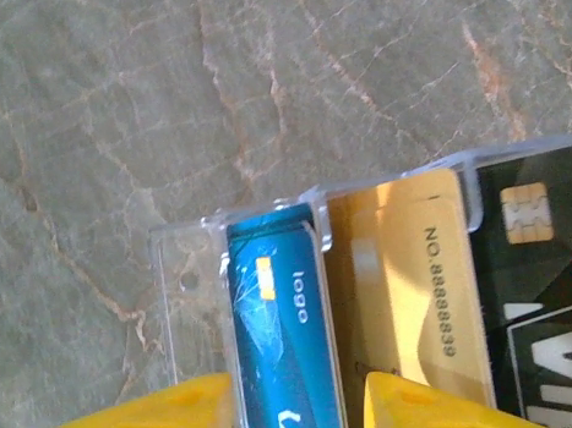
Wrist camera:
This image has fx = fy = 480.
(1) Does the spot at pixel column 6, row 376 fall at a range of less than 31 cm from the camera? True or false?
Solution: True
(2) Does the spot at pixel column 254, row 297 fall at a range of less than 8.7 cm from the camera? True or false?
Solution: False
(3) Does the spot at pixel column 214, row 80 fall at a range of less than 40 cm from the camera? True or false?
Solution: True
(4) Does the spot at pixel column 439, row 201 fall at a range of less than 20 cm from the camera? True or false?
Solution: True
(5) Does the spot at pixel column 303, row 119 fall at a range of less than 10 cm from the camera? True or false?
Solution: False
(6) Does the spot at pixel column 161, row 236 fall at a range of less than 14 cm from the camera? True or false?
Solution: False
